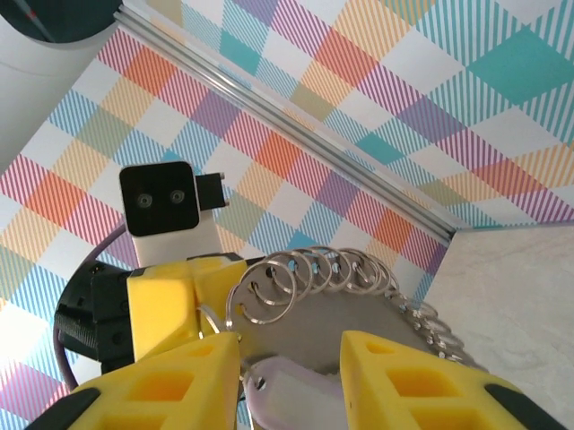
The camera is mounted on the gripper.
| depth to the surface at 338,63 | 23 inches. |
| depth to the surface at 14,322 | 27 inches. |
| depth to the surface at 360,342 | 3 inches. |
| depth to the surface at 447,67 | 18 inches. |
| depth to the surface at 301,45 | 23 inches. |
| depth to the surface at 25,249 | 28 inches. |
